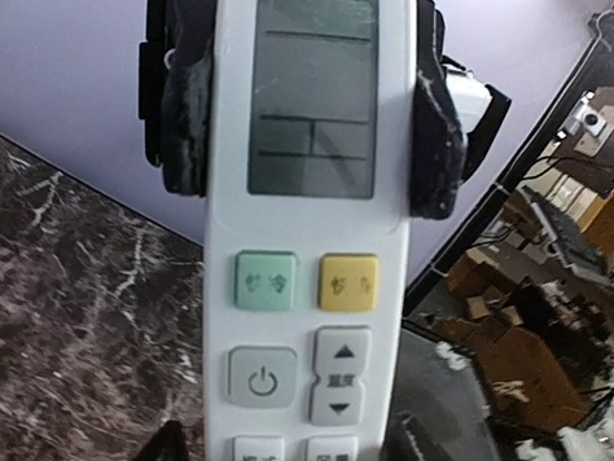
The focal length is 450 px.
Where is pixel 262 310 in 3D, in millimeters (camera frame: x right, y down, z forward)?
(-8, 15, 80)

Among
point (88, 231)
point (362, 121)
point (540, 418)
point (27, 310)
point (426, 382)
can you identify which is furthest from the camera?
point (540, 418)

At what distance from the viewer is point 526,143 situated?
2.445ft

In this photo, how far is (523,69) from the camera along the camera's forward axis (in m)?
0.685

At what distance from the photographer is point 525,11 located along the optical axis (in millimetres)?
637

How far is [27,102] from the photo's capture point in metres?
0.674

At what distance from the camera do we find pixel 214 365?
0.081m

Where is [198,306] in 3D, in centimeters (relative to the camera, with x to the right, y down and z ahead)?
(-15.5, 11.0, 62.2)

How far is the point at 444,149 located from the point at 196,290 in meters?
0.615

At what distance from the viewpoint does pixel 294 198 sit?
7.7 cm

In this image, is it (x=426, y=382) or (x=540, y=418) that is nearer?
(x=426, y=382)

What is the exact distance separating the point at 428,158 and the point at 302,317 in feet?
0.120

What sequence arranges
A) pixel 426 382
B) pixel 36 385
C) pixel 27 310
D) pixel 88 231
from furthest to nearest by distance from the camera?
pixel 426 382 > pixel 88 231 > pixel 27 310 > pixel 36 385

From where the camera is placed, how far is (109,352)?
1.516 ft

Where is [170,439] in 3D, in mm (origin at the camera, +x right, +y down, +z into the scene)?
(-29, 45, 85)

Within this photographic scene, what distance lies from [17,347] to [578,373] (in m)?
3.974

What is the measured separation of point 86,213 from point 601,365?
160.44 inches

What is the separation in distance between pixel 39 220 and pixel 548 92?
0.869 metres

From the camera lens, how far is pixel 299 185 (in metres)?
0.076

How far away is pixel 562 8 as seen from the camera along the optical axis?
63.2 centimetres

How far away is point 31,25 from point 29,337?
1.788 ft

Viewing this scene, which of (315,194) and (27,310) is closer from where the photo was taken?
(315,194)

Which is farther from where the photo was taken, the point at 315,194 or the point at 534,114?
the point at 534,114
